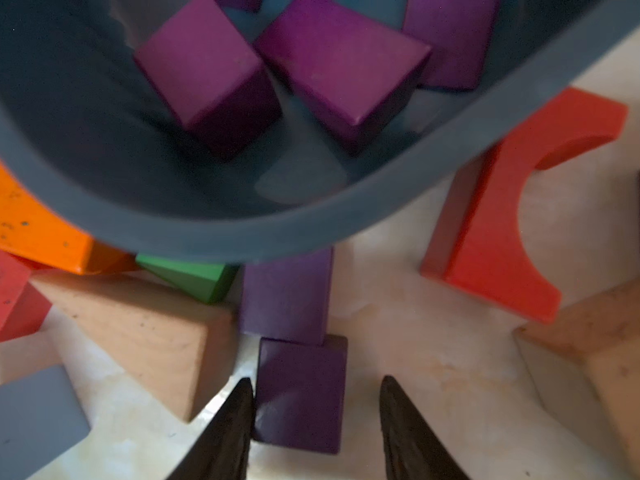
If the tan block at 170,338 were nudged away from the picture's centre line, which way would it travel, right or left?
left
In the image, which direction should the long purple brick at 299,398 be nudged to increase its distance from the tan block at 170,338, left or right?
right
